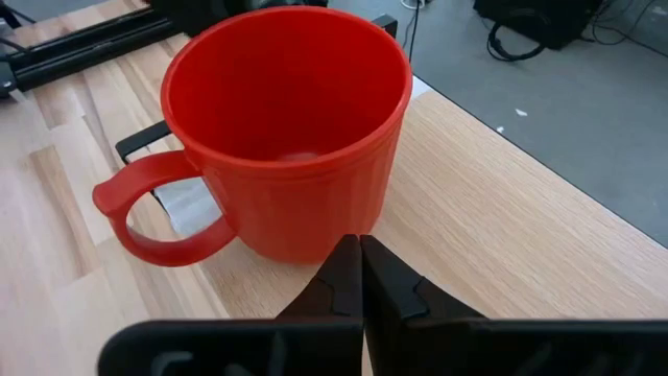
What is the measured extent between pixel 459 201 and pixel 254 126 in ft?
0.394

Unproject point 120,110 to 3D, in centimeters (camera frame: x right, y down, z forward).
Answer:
(-28.8, -11.0, 45.7)

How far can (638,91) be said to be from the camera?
161.7 cm

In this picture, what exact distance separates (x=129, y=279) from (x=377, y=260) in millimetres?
321

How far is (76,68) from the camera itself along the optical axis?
0.502 m

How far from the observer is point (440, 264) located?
17.2 centimetres

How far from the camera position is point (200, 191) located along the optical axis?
0.199 m

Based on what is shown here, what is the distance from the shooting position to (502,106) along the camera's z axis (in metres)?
1.563

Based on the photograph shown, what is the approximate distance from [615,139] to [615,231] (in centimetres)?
167.2

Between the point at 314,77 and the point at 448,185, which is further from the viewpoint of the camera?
the point at 448,185

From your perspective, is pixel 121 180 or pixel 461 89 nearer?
pixel 121 180

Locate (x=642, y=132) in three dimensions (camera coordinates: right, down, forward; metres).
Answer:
(1.356, -0.258, 1.467)

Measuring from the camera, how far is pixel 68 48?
20.33 inches

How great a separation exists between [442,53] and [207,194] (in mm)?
1877

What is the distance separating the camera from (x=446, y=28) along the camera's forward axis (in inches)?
76.00

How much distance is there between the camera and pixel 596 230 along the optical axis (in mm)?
181

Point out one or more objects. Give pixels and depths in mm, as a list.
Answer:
- light-wood shelf [501, 220]: 185 mm
- handle [158, 224]: 357 mm

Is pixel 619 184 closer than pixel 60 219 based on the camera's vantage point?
No
